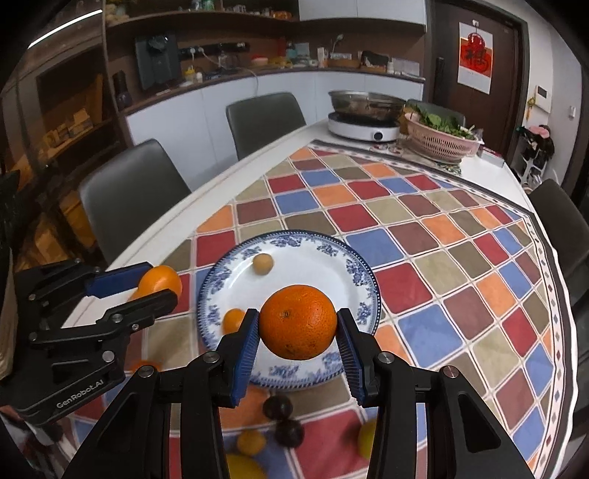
Operator: Is the orange at (297, 318) more than 0.02 metres in width?
Robot: yes
Operator: With respect to the camera, is the small tan fruit at (262, 263) moved farther or closer when it's brought to the orange at (297, 318)?
Robot: closer
Operator: In camera terms, the target is the blue-rimmed white plate at (316, 260): what left/right, up/down and forward/back move should the small tan fruit at (262, 263) make to get there? (in m) Count right and up and forward as positive.
Robot: +0.070, +0.004, +0.019
